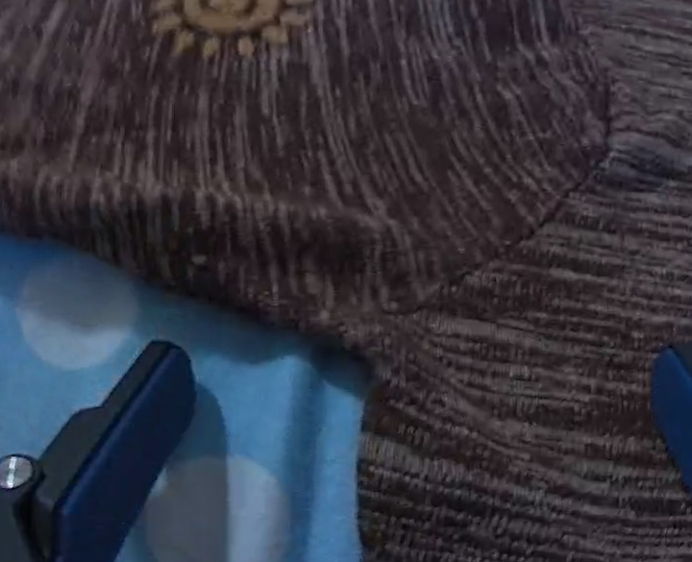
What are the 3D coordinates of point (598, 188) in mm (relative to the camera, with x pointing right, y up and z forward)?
(64, 23, 139)

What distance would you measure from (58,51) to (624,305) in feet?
0.57

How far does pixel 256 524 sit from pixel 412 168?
0.295ft

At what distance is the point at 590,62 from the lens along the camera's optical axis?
162 millimetres

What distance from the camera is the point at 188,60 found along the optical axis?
16.0 centimetres

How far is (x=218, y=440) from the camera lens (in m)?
0.11

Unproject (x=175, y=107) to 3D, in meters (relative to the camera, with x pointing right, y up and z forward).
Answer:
(-0.047, 0.046, 0.151)

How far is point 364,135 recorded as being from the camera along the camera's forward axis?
14.8 centimetres

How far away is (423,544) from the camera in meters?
0.09

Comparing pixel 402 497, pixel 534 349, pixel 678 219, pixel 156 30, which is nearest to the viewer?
pixel 402 497

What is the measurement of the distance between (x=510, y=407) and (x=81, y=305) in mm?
92

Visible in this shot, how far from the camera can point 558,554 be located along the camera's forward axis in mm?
93

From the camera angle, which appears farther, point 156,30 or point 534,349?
point 156,30

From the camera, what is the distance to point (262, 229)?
120 mm

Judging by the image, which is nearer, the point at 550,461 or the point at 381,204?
the point at 550,461

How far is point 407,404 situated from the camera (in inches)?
3.93

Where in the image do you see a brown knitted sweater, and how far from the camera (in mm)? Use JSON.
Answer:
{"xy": [676, 281], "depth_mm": 126}

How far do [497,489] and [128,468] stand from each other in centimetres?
6.2
